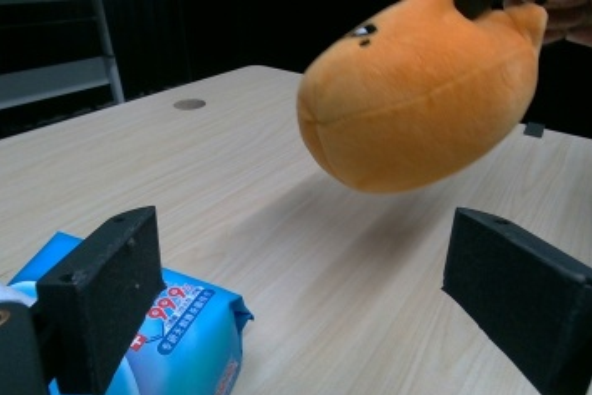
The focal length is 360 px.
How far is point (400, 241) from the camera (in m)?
0.30
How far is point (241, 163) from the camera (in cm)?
40.4
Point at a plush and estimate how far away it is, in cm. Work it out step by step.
Position in the image: (417, 87)
Edges: (298, 96), (532, 96)
Apparent size = 532 − 298 = 234 px
True size ≈ 12.7 cm
Depth = focal length × true size ÷ apparent size = 360 × 12.7 ÷ 234 = 19.5 cm
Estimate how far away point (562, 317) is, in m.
0.06
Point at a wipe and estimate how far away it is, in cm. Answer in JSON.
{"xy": [181, 364], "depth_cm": 14.0}
